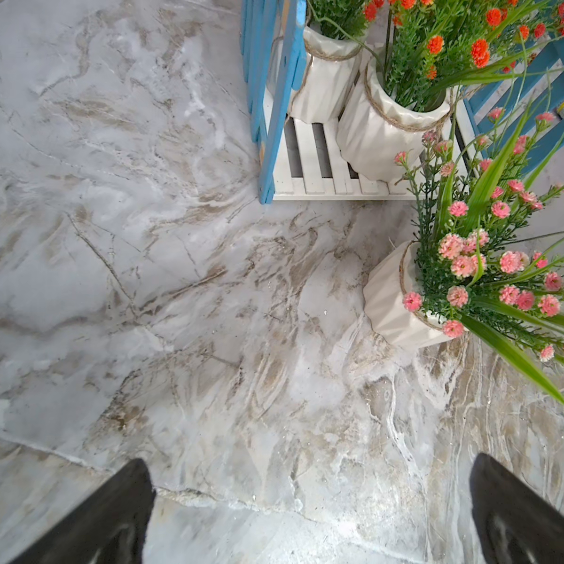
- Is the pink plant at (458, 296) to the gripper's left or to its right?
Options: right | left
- right
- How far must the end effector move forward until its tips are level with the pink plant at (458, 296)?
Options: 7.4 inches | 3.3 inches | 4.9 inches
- 4.9 inches
